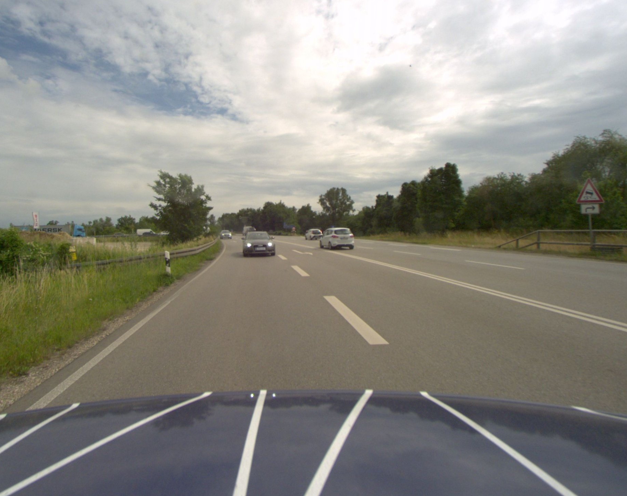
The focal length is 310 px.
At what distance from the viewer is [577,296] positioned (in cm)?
803

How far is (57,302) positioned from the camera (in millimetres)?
6495

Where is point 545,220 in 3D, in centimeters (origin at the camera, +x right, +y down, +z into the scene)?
(2233, -286, 3493)

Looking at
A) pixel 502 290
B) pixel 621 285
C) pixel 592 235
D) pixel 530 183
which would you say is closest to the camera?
pixel 502 290

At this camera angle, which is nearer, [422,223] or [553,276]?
[553,276]

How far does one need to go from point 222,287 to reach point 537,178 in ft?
130

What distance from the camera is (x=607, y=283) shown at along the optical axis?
9.66 m

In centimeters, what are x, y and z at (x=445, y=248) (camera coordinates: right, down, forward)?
(894, -5, 2381)

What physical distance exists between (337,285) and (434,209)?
99.9 feet

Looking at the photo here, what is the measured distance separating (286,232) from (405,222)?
3392cm

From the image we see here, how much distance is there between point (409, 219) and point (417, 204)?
279 cm

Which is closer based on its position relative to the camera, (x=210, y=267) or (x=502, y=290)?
(x=502, y=290)

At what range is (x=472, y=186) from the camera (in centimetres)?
4800

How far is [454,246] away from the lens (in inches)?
976

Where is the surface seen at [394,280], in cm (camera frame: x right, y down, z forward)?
(235, 96, 1012)

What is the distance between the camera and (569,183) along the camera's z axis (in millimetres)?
34147

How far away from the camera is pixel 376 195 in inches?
2727

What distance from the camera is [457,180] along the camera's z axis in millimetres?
35952

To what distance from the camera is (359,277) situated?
10658 millimetres

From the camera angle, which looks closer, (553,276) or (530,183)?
(553,276)

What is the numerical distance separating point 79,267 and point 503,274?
14.6 m

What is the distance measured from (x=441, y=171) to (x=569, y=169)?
467 inches

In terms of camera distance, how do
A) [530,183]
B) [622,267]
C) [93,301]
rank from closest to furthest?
[93,301] < [622,267] < [530,183]
